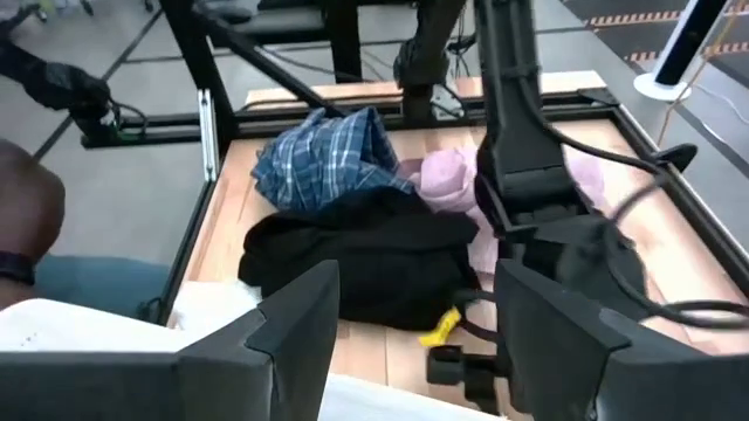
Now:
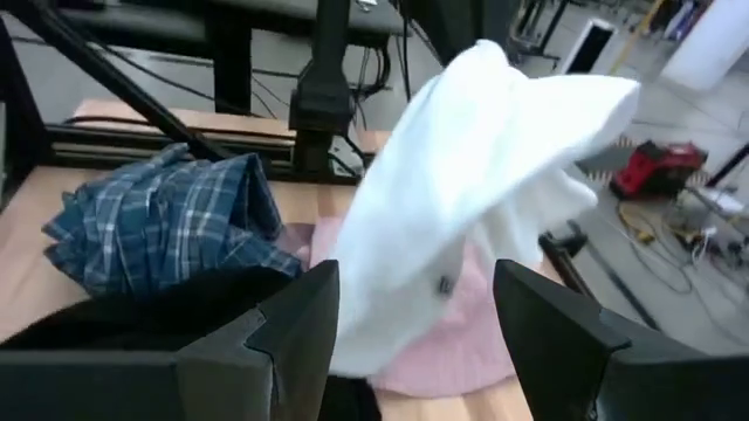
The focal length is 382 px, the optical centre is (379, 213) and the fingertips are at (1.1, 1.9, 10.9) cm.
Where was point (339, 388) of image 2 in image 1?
[446, 261]
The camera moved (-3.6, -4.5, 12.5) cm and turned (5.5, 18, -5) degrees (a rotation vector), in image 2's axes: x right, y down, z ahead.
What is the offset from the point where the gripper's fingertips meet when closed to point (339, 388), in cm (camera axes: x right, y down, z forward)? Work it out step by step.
Same point in image 1: (446, 261)
Lens distortion: small
Without the rotation = (446, 261) rotated by (-5.5, -18, 5) degrees = (319, 299)
Parallax in y = 299 − 388 = -89 px
Pixels from centre = 299 − 213 = 86 px
Depth = (focal length × move down − pixels from centre × move ahead) / parallax = (382 × (-4.5) − 86 × 12.5) / (-89) = (-1719 − 1075) / (-89) = -2794 / (-89) = 31.4 cm
Right of the camera ≈ -3.3 cm
Down from the camera ≈ 14.6 cm
Offset = (right, down, depth) − fingertips = (-3.3, 14.6, 31.4) − (1.1, 1.9, 10.9) = (-4.4, 12.7, 20.5) cm
Would the fingertips close on that exact spot? no
